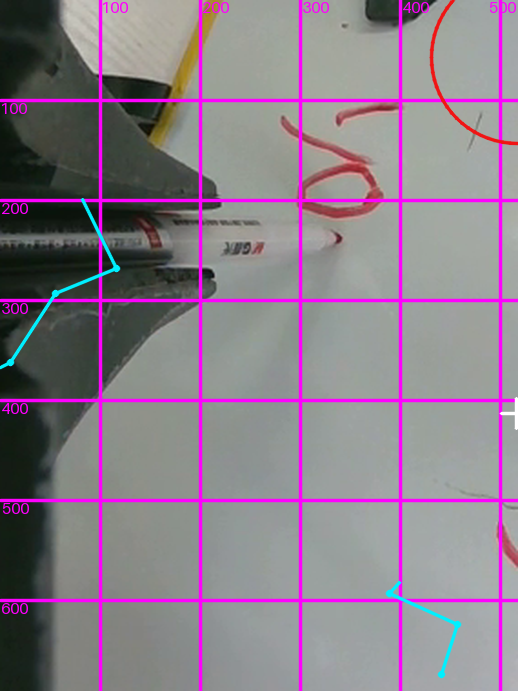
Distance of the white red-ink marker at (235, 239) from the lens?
The camera is 15.5 cm from the white red-ink marker at (235, 239).
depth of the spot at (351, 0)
The camera is 22.7 cm from the spot at (351, 0).
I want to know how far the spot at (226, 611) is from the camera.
That's 20.5 cm.
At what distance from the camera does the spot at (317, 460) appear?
It's roughly 20.2 cm from the lens.
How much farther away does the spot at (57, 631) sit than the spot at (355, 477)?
I'd say 3.2 cm.
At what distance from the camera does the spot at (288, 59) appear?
Depth: 23.4 cm.
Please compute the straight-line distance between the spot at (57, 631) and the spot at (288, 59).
17.8 cm or so.
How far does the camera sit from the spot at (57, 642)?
Around 22.7 cm.
